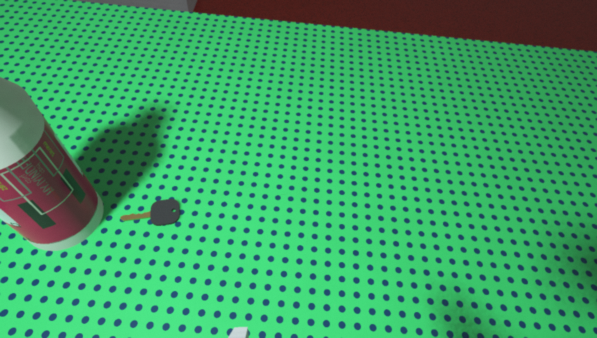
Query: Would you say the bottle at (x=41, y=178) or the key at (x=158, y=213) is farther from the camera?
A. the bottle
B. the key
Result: B.
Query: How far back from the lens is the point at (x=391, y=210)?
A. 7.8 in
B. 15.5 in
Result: B.
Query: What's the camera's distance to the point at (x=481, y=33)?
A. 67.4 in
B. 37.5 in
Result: A.
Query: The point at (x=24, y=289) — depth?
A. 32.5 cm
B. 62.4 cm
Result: A.
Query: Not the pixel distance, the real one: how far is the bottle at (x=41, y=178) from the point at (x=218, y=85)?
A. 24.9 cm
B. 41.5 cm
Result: A.
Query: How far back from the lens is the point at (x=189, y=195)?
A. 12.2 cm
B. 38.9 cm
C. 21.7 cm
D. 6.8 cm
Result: B.
